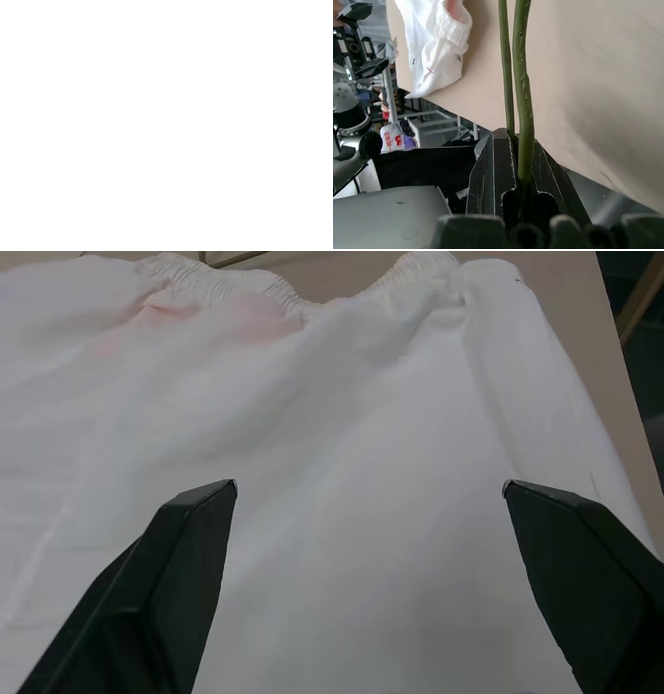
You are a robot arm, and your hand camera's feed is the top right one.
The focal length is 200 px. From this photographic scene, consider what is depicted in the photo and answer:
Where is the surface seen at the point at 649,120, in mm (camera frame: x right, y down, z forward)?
(76, -2, 100)

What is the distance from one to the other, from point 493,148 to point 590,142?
0.273ft

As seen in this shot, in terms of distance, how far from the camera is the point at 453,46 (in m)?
0.225

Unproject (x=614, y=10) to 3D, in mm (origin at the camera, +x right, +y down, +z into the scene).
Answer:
(60, -58, 104)

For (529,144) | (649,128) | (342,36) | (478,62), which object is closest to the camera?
(529,144)

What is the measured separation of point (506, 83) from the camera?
88mm

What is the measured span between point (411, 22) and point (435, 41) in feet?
0.544

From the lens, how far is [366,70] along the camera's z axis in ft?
1.008

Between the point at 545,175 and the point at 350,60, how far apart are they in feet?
1.180

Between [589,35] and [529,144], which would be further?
[589,35]

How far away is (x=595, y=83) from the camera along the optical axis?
0.119m

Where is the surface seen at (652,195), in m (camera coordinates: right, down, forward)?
(0.081, 0.037, 0.107)

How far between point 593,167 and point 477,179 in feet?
0.319

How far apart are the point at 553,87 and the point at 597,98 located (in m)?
0.034

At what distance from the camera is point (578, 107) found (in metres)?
0.131

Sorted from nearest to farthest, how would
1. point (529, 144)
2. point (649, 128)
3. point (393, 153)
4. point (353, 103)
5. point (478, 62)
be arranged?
point (529, 144) < point (649, 128) < point (478, 62) < point (353, 103) < point (393, 153)

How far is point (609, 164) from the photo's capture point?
0.400 feet

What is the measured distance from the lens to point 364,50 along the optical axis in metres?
0.322

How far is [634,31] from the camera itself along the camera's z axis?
9.9 cm

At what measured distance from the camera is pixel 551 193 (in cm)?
5.7

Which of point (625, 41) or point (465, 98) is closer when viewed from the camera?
point (625, 41)

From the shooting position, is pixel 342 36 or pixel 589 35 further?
pixel 342 36

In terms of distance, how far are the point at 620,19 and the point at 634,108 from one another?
4.5cm
